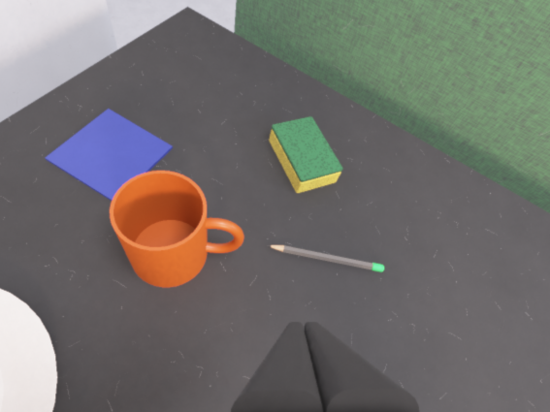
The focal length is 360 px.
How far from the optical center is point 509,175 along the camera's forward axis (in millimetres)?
685

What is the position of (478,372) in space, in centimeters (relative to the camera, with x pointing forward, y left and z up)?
(37.9, -21.7, -17.8)

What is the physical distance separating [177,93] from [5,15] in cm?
34.7

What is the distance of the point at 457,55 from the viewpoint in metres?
0.596

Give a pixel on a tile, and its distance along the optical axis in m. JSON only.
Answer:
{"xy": [109, 153], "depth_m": 0.443}

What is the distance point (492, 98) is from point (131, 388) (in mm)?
664

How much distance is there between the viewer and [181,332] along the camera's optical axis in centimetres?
35.3

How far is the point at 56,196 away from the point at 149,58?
255mm

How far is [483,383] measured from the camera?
1.226ft

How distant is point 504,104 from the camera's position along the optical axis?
0.605 m

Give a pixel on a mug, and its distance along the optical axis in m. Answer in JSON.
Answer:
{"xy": [167, 222], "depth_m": 0.408}

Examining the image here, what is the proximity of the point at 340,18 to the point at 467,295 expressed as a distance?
1.677ft

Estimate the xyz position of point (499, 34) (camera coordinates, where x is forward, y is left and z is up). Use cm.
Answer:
(54.5, -33.1, 25.3)

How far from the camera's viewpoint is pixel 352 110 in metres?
0.557

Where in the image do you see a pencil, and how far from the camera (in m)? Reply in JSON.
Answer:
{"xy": [329, 258], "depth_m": 0.412}

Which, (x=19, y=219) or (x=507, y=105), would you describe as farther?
(x=507, y=105)

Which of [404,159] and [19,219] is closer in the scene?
[19,219]

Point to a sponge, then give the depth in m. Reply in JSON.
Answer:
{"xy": [305, 154], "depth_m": 0.457}

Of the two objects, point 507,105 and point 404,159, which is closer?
point 404,159

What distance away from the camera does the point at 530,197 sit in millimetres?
691

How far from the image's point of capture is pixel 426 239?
456 millimetres
